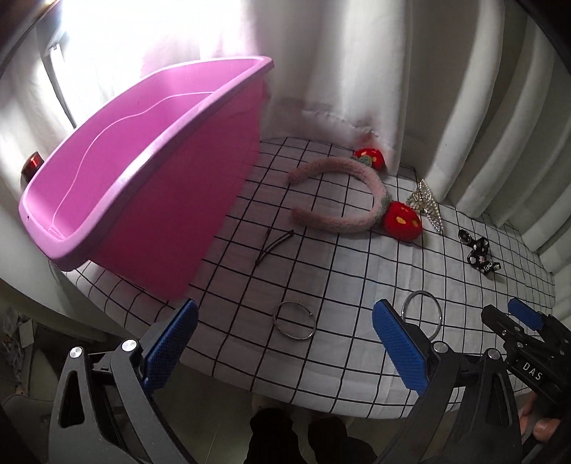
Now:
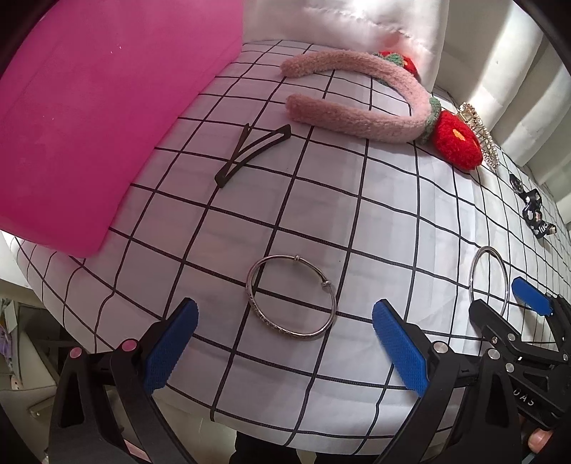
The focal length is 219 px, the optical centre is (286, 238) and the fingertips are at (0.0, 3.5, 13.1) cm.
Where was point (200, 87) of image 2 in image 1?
[236, 191]
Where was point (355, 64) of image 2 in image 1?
[337, 167]
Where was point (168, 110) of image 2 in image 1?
[218, 209]
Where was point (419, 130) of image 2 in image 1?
[371, 223]
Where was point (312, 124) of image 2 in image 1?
[305, 225]
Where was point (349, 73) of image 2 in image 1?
[333, 174]
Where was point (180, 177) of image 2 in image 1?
[232, 258]
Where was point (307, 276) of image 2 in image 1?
[301, 311]
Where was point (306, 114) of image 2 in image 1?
[302, 220]
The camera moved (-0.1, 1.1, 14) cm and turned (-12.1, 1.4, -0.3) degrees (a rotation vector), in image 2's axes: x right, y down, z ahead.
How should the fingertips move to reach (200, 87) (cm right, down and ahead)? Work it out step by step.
Same point in image 1: (236, 191)
Lens distortion: too large to triangulate
Estimated depth ≈ 16.8 cm
Right of the camera ≈ -8.7 cm
Down from the camera ≈ -15.1 cm
Offset = (right, down, depth) - fingertips = (-8.7, -15.1, 16.8) - (0.0, 3.5, 13.1) = (-8.7, -18.6, 3.7) cm
Would the fingertips close on that exact spot? no
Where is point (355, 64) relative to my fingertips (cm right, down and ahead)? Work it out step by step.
Same point in image 1: (337, 167)
Lens distortion: too large to triangulate
Estimated depth ≈ 19.0 cm
Right of the camera ≈ 8.2 cm
Down from the camera ≈ -20.8 cm
Offset = (right, down, depth) - fingertips = (8.2, -20.8, 19.0) - (0.0, 3.5, 13.1) = (8.2, -24.3, 5.9) cm
Would the fingertips close on that exact spot? no
